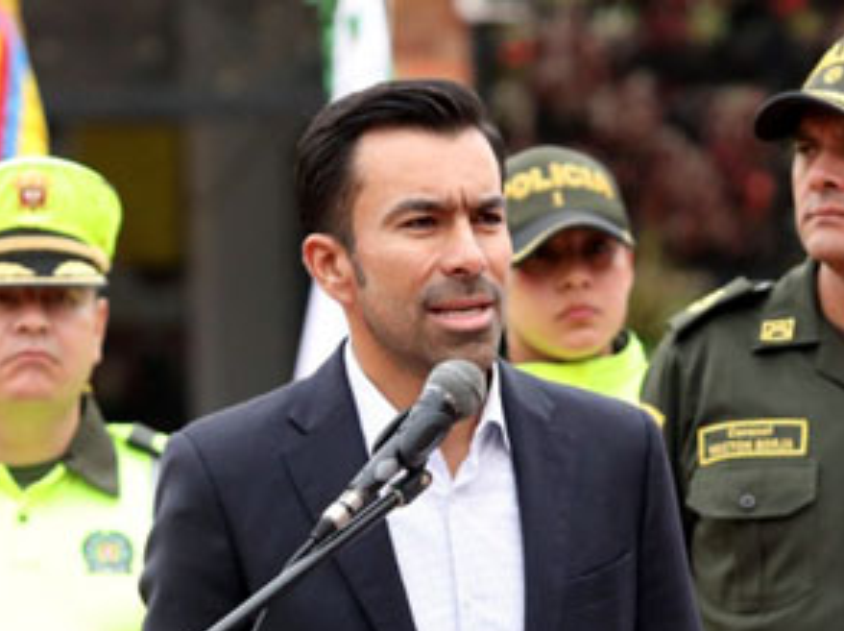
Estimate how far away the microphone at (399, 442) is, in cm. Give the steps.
Opposite edges: (469, 362), (338, 540)
Physical span across the line of sight ≈ 24.1 cm
Span in pixels = sqrt((469 - 338)^2 + (540 - 362)^2) = 221 px
Focal length ≈ 6270 px
Depth = focal length * physical span / span in pixels = 6270 * 24.1 / 221 = 683.7 cm
